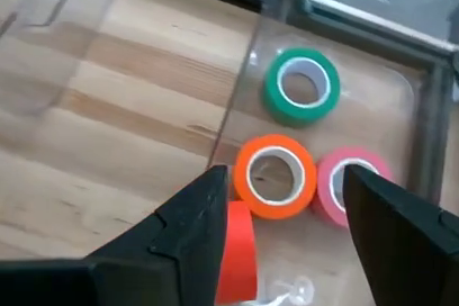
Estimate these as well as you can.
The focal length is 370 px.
Operator: Once the picture is given a quarter turn to the left, is the pink tape roll at (348,155) positioned higher or lower than the orange tape roll at (278,145)?
Robot: higher
Operator: If a hook dragged the pink tape roll at (348,155) horizontally until it lined up with the picture's centre, would it move left or right?
Robot: left
Operator: After turning the picture upside down, would the orange tape roll at (278,145) end up nearer the top edge than the green roll at (303,61)?
Robot: yes
